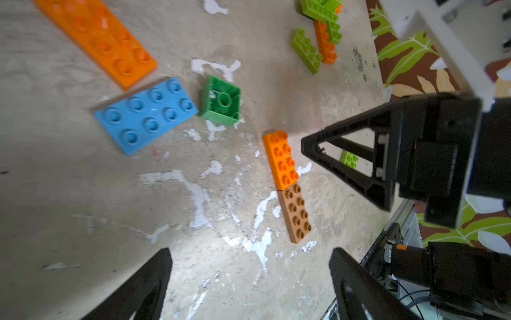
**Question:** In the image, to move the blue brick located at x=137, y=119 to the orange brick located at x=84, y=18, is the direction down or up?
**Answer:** Up.

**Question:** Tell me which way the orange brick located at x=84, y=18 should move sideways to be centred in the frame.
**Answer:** Right.

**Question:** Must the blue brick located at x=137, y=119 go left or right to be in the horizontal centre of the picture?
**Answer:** Right.

